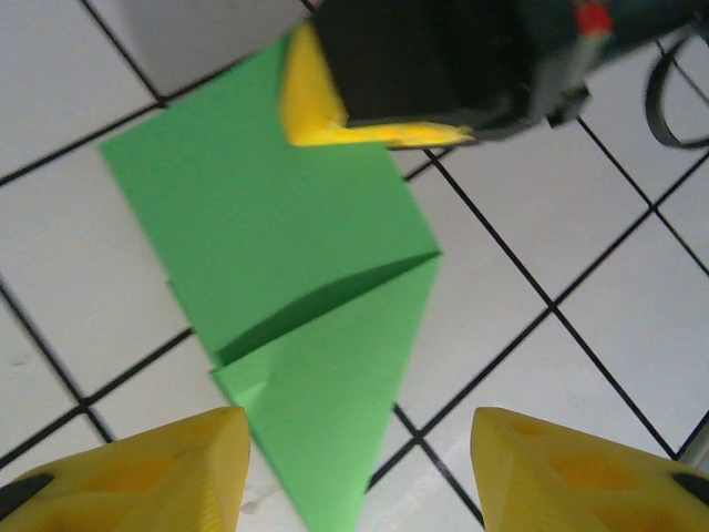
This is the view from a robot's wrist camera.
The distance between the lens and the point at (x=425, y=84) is 12.2 centimeters.
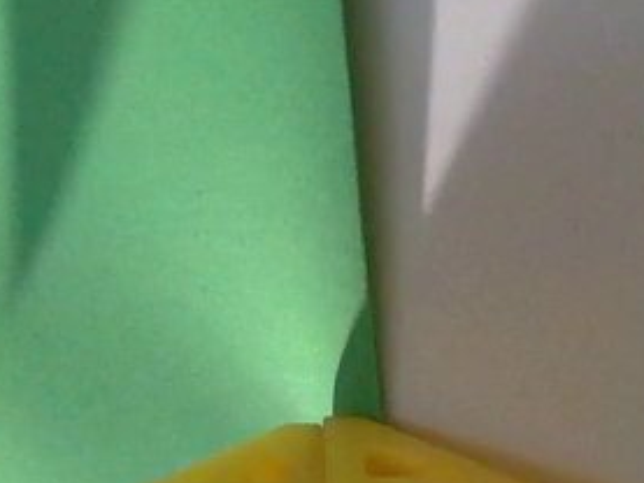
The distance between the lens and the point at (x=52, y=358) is 12.4 centimeters.
